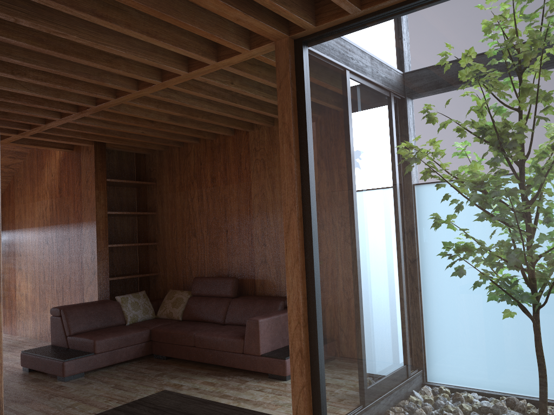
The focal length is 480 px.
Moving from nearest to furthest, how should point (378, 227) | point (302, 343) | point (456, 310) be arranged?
point (456, 310) < point (378, 227) < point (302, 343)

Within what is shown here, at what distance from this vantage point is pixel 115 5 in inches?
98.9

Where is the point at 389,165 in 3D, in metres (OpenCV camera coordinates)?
(0.54, -0.23, 2.46)

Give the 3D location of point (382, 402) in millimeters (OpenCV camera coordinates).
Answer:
(502, 985, 2458)

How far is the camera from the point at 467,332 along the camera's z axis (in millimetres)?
2212

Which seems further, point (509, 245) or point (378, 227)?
point (378, 227)

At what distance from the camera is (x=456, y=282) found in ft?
7.37

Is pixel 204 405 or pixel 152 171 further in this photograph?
pixel 152 171

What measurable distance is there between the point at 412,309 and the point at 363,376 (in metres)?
0.47

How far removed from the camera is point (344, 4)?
2.41 meters

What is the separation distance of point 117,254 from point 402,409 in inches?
178

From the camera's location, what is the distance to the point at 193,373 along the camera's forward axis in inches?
164

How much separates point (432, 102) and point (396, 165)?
0.35 metres

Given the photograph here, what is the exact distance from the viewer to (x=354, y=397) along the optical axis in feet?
8.39

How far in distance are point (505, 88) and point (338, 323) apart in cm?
143

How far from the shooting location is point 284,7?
2.42 metres

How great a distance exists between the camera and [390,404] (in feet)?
7.98

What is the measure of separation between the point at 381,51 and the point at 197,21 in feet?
3.28

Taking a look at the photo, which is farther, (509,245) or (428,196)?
(428,196)

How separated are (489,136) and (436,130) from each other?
9.9 inches

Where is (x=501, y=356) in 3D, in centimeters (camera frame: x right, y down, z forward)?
(96, 65, 212)

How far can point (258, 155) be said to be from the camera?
505cm

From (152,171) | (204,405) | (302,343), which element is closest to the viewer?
(204,405)
